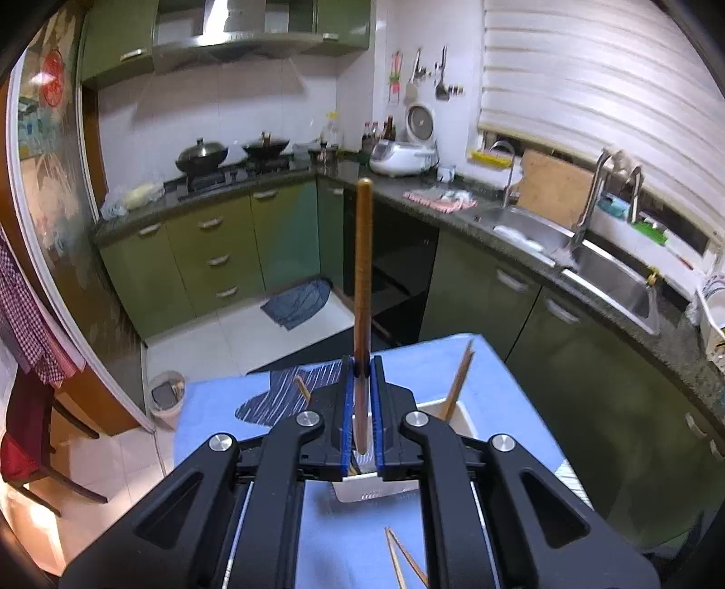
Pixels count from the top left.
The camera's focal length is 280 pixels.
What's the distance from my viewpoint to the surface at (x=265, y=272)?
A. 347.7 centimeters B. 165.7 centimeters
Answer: B
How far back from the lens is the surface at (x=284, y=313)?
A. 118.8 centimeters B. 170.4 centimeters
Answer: B
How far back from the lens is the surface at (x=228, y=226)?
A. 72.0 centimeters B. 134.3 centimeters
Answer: B
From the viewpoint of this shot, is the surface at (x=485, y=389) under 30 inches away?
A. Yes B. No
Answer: A
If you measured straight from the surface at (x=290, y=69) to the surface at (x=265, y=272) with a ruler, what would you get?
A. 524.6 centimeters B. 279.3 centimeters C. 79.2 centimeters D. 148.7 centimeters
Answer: D
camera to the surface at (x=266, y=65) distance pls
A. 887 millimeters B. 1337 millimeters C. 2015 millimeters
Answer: B
